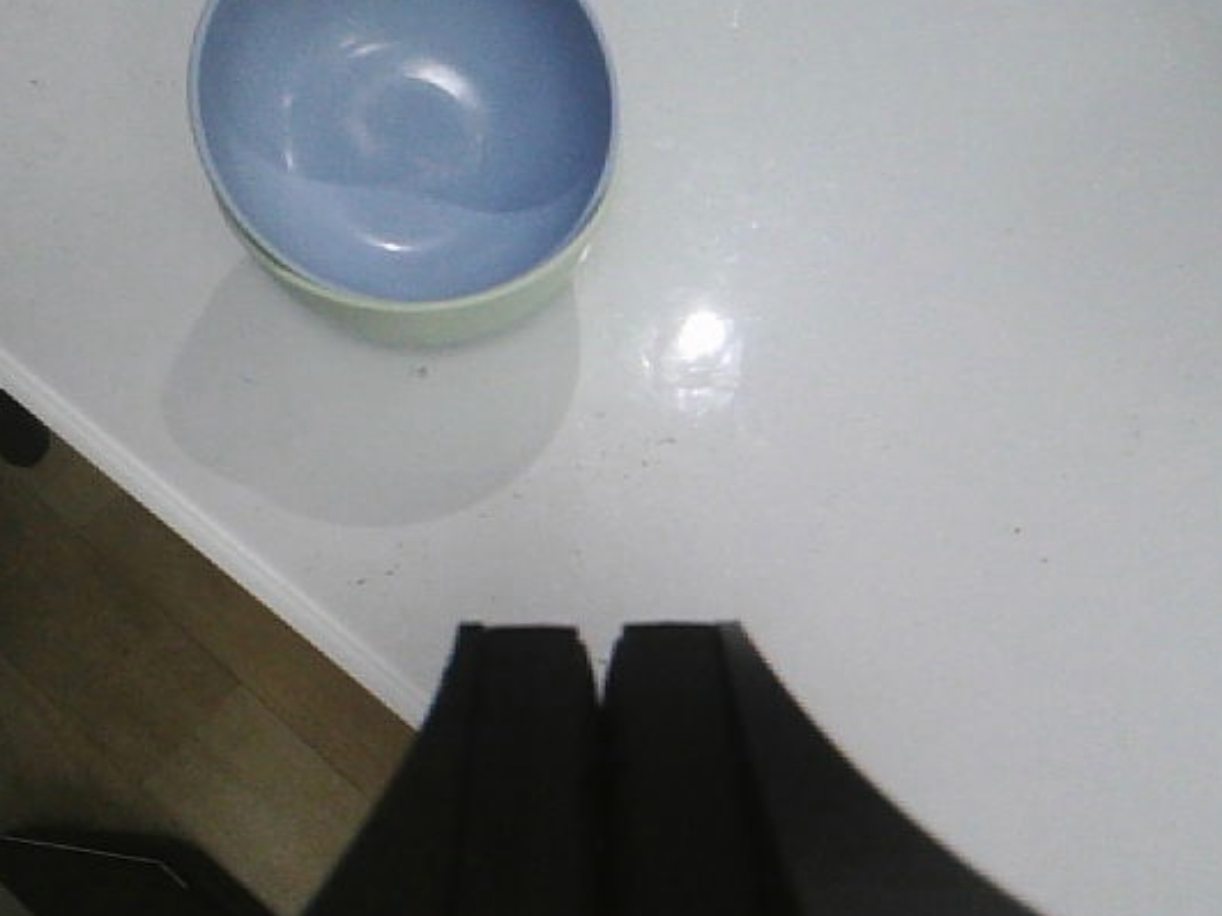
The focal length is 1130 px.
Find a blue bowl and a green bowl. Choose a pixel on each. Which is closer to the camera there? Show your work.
Blue bowl: at (403, 77), depth ≈ 41.5 cm
Green bowl: at (436, 307), depth ≈ 34.7 cm
Compare the depths: 34.7 < 41.5
Closer to the camera: green bowl
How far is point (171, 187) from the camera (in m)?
0.432
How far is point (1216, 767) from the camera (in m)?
0.351
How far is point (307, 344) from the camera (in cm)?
40.3
